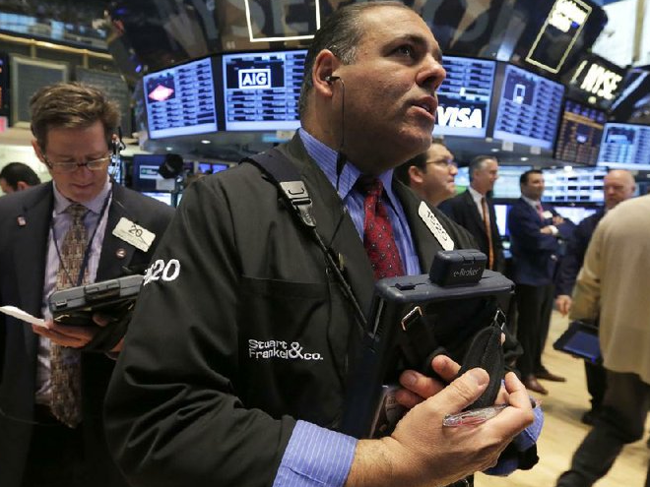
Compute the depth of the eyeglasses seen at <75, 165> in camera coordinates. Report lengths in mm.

1264 millimetres.

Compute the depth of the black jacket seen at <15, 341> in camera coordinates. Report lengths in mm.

1224 millimetres.

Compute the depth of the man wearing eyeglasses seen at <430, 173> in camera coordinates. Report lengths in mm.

2412 millimetres.

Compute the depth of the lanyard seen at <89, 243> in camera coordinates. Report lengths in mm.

1295 millimetres.

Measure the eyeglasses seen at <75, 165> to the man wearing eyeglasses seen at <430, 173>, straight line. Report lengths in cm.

159.8 centimetres.

